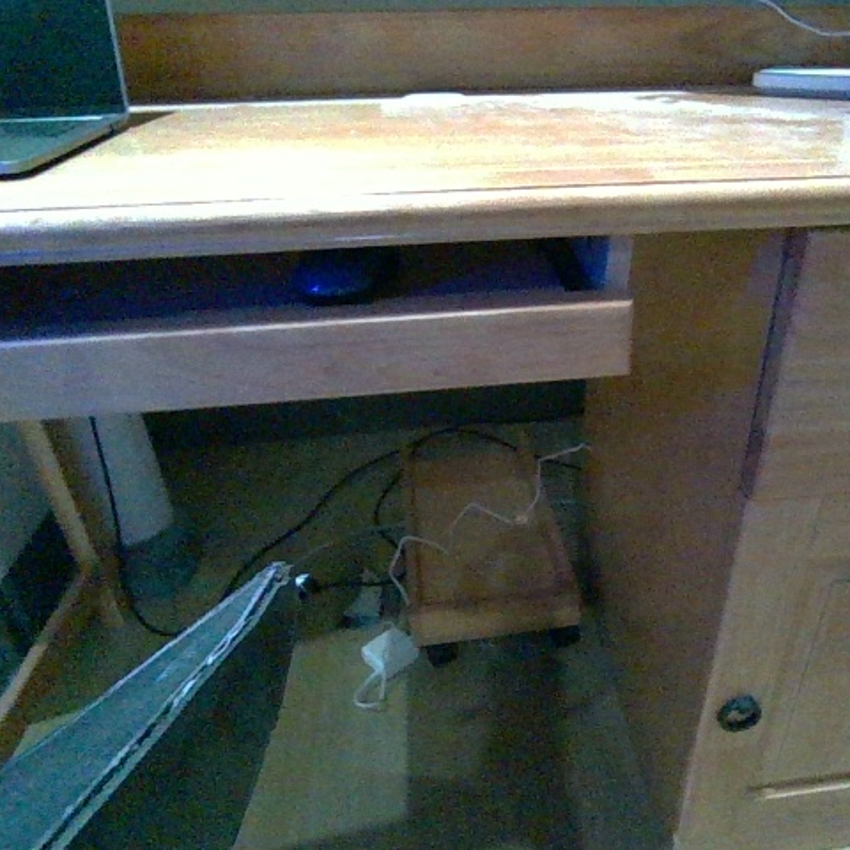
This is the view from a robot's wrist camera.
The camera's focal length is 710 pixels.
Operator: Is the pull-out tray at <291, 353> left or right of the gripper, and by how much? Give it in cm.
Robot: left: 13.0
Operator: If the gripper moves 41 cm in the direction it points, is it still short of the pull-out tray at <291, 353>, or not? Reply YES or NO.
Robot: NO
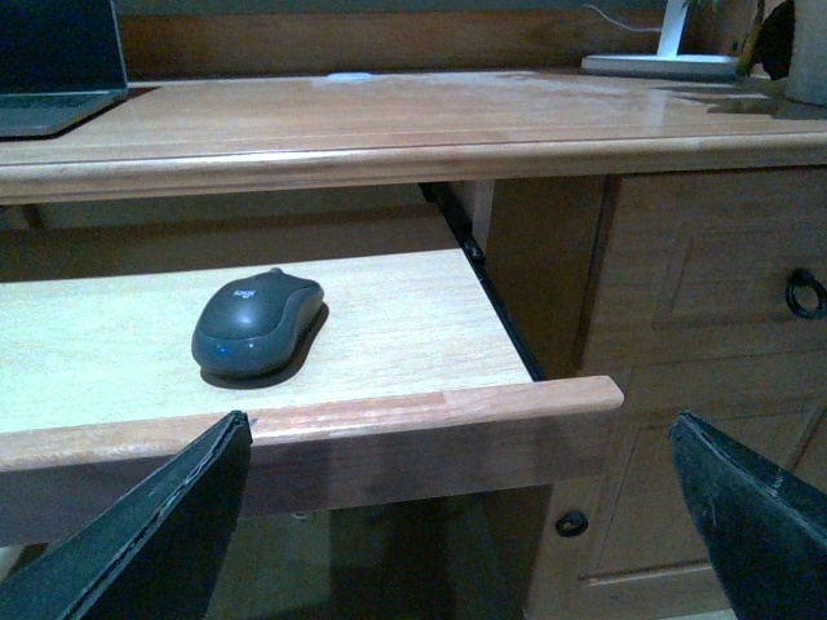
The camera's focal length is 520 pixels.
Operator: Is the tray at <414, 311> left or right of the gripper, and by how much? Give it in cm.
Robot: left: 0.9
Operator: If the gripper moves 10 cm in the direction it points, is it still short of the tray at <414, 311>, or not? Reply YES or NO.
Robot: YES
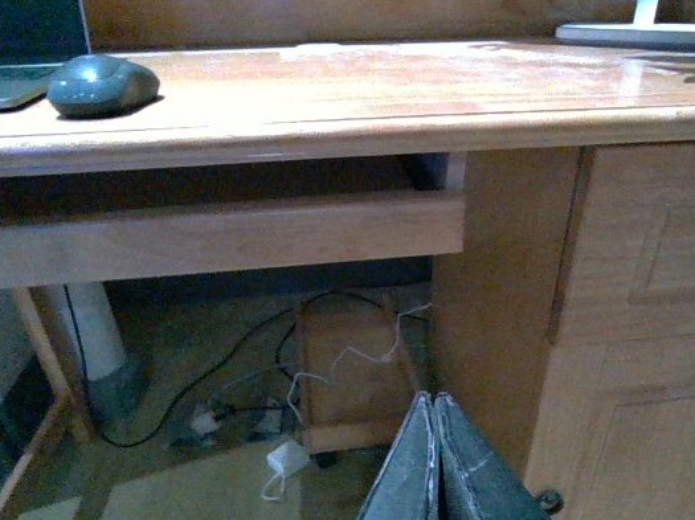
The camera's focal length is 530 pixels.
Operator: Is the rail at <215, 236> left or right of the gripper, and by how much? Give it in cm.
Robot: left: 12.9
Operator: If the gripper moves 10 cm in the direction it points, is it still short of the rail at <215, 236>, or not? Reply YES or NO.
Robot: YES
